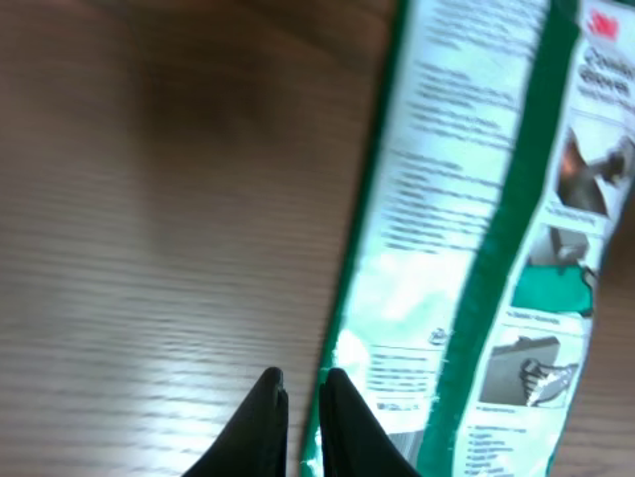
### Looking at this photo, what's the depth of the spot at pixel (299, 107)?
roughly 0.163 m

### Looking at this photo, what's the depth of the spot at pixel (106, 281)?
roughly 0.154 m

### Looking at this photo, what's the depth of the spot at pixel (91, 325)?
roughly 0.156 m

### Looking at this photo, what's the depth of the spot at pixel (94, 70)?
roughly 0.140 m

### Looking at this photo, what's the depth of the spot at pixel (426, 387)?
roughly 0.189 m

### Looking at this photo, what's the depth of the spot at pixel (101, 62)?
roughly 0.140 m

